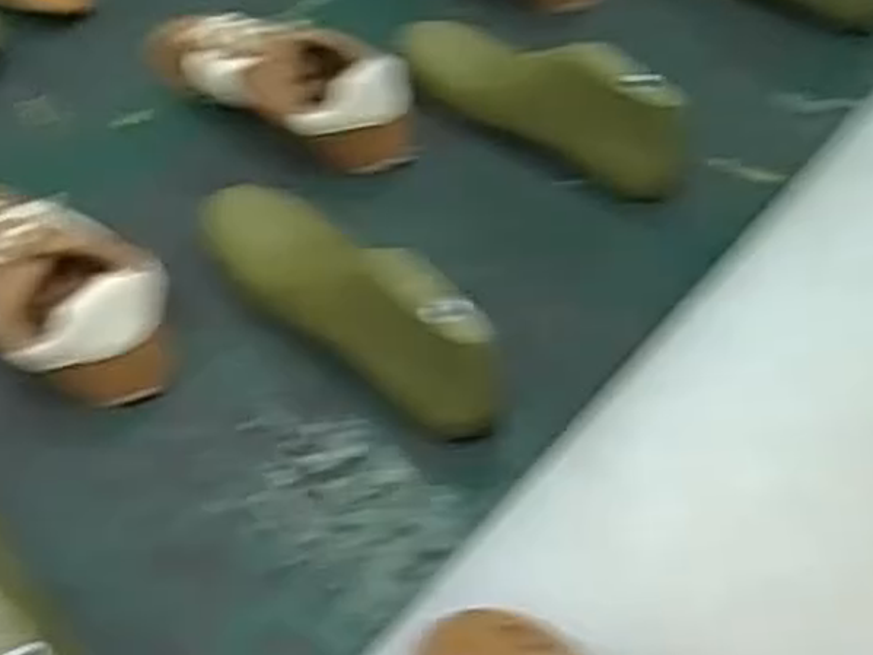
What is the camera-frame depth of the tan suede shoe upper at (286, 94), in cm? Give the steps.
Edge pixels: (148, 38), (414, 141)
Physical span parallel to the image plane ≈ 20.3 cm
Apparent span = √((414 - 148)² + (141 - 38)²) = 285 px
Focal length ≈ 1160 px
Distance from the camera = focal length · physical span / apparent span = 1160 · 20.3 / 285 = 82.6 cm
